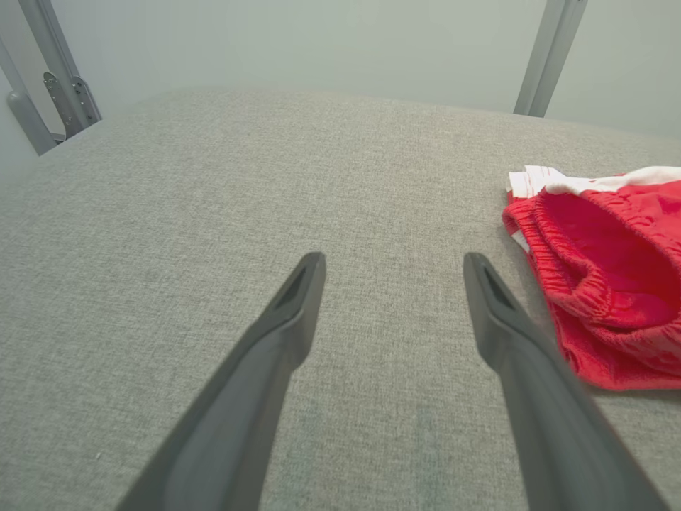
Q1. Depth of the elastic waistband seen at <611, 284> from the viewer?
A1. 149 millimetres

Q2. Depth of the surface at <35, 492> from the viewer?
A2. 140 millimetres

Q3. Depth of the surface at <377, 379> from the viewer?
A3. 159 millimetres

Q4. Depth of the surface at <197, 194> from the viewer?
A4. 255 millimetres

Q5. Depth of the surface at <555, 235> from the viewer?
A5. 175 millimetres

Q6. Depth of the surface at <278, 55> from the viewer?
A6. 688 millimetres

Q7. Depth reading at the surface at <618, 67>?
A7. 572 millimetres

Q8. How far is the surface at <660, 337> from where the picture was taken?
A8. 117 millimetres

